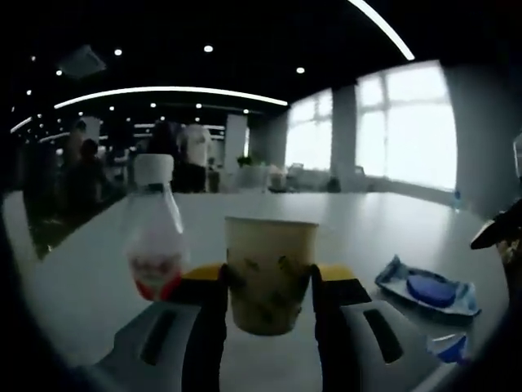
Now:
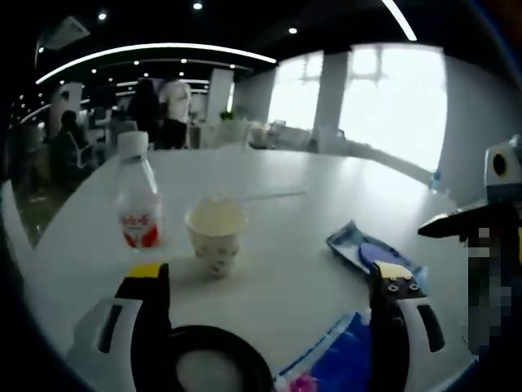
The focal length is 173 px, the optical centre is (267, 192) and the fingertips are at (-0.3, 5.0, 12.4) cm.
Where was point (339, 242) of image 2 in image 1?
[387, 279]
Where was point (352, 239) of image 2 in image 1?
[398, 274]
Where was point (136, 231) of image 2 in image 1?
[153, 280]
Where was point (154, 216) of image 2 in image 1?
[178, 263]
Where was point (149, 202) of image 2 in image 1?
[172, 245]
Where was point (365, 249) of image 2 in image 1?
[413, 282]
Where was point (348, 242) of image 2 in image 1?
[395, 278]
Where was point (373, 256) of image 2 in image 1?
[421, 286]
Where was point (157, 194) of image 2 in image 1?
[182, 235]
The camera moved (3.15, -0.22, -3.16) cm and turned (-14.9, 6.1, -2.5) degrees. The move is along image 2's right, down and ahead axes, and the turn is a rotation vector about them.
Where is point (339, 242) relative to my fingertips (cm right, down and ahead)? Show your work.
Match in image 1: (387, 279)
Lens distortion: too large to triangulate
Estimated depth ≈ 28.6 cm
Right of the camera ≈ 12.9 cm
Down from the camera ≈ 9.1 cm
Offset = (right, down, depth) - fingertips = (12.9, 9.1, 28.6) - (-0.3, 5.0, 12.4) = (13.2, 4.1, 16.2) cm
Between the fingers? no
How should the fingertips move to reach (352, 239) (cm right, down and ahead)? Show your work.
Match in image 1: (398, 274)
Lens distortion: too large to triangulate
Estimated depth ≈ 30.0 cm
Right of the camera ≈ 16.5 cm
Down from the camera ≈ 9.3 cm
Offset = (right, down, depth) - fingertips = (16.5, 9.3, 30.0) - (-0.3, 5.0, 12.4) = (16.8, 4.3, 17.6) cm
Between the fingers? no
